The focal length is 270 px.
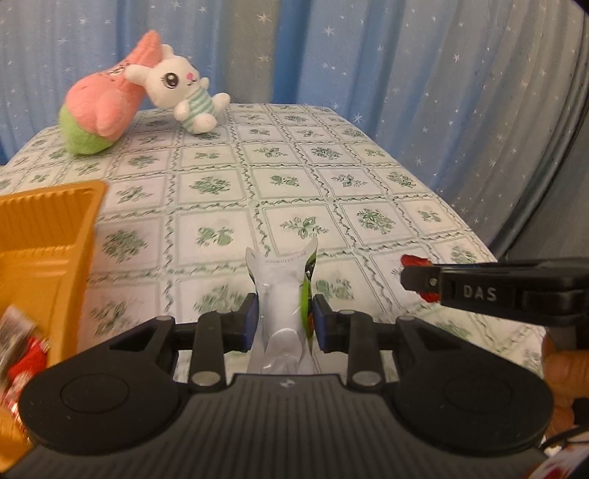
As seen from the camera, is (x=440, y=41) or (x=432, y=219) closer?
(x=432, y=219)

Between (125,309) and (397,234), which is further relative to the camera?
(397,234)

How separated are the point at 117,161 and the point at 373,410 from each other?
0.451 meters

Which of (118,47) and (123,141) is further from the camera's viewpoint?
(118,47)

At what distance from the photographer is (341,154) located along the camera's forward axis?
1.517ft

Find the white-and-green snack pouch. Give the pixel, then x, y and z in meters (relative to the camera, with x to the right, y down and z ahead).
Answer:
(282, 295), at (-0.003, 0.034, 0.148)

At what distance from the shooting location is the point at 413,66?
0.634m

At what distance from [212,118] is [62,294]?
1.244 ft

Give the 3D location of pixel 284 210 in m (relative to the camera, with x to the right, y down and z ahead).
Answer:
(-0.003, -0.027, 0.327)

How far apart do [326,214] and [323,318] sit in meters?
0.236

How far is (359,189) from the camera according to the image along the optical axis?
386 millimetres

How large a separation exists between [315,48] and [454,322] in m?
0.709

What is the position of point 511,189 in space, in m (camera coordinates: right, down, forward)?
(0.936, -0.181, 0.852)

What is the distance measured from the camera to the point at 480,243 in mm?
341

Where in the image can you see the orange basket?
[48,228]

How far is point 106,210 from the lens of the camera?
0.934ft

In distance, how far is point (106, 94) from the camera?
1.035 ft

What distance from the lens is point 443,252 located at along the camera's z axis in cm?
31.3

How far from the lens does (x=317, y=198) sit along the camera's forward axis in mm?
352
